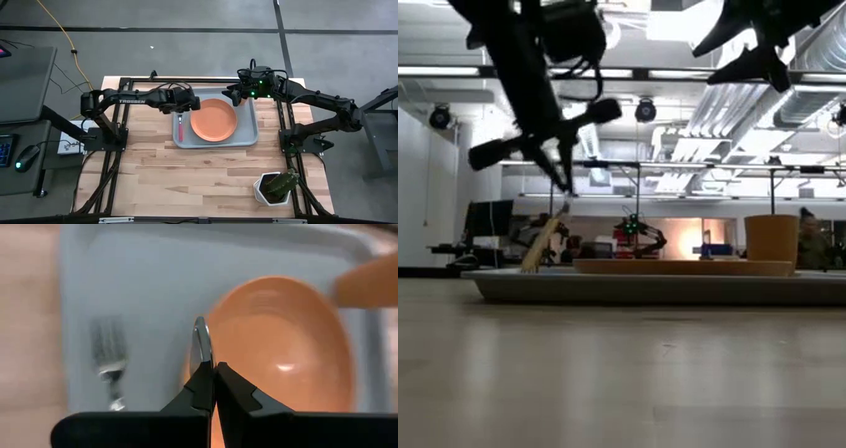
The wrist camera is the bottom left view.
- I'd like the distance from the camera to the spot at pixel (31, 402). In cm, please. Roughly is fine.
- about 18 centimetres
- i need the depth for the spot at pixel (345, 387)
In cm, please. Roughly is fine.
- about 27 centimetres
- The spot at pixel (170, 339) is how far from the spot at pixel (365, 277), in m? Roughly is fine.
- about 0.26 metres
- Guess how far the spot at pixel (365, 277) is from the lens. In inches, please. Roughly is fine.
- about 10 inches
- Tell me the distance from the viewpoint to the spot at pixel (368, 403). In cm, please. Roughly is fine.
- about 36 centimetres
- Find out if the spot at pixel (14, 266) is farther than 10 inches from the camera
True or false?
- false
